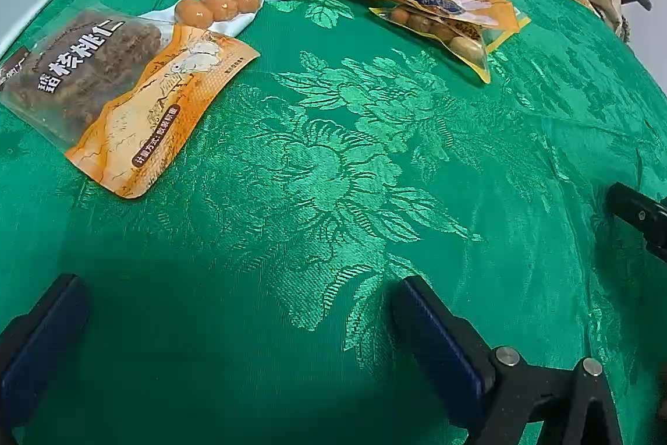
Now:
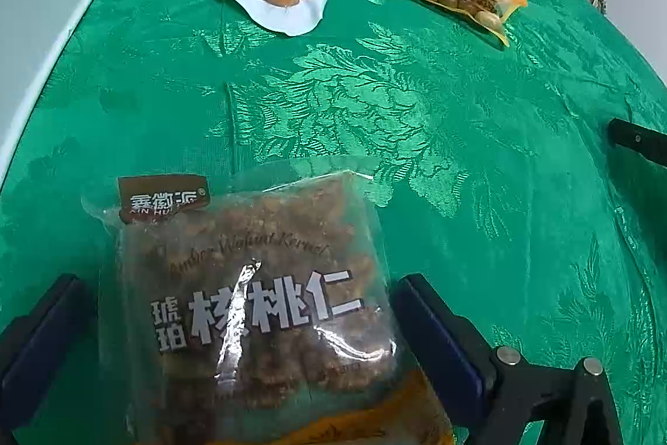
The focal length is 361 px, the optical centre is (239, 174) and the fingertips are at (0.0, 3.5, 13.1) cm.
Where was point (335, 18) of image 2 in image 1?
[258, 47]
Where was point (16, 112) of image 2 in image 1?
out of view
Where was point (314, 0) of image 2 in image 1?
[229, 24]
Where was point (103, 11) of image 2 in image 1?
[34, 35]
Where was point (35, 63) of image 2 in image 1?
out of view
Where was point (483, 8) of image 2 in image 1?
[462, 33]
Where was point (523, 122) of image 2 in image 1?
[481, 189]
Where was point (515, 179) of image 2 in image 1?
[439, 276]
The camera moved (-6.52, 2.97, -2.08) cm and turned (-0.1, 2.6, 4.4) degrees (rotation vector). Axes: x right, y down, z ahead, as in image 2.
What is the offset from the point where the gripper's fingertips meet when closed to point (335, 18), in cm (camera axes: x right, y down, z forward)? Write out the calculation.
Match in image 1: (258, 47)
Lens distortion: too large to triangulate
Depth ≈ 21.4 cm
Right of the camera ≈ 6.3 cm
Down from the camera ≈ -10.2 cm
Offset = (right, down, depth) - fingertips = (6.3, -10.2, 21.4) - (0.0, 3.5, 13.1) = (6.3, -13.7, 8.3) cm
Between the fingers? no
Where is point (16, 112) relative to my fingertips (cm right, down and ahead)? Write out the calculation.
Match in image 1: out of view, so can't triangulate
Depth ≈ 15.1 cm
Right of the camera ≈ -11.0 cm
Down from the camera ≈ -3.1 cm
Offset = (right, down, depth) - fingertips = (-11.0, -3.1, 15.1) - (0.0, 3.5, 13.1) = (-11.0, -6.6, 2.0) cm
Between the fingers? no
